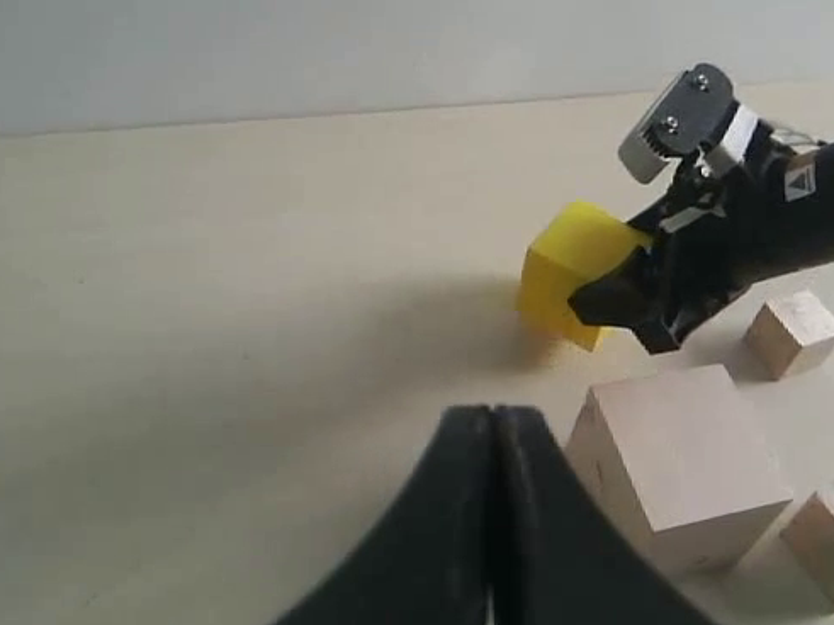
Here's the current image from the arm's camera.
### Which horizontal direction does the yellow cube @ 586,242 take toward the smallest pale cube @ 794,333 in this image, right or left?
right

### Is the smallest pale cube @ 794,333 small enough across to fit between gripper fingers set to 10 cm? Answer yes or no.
yes

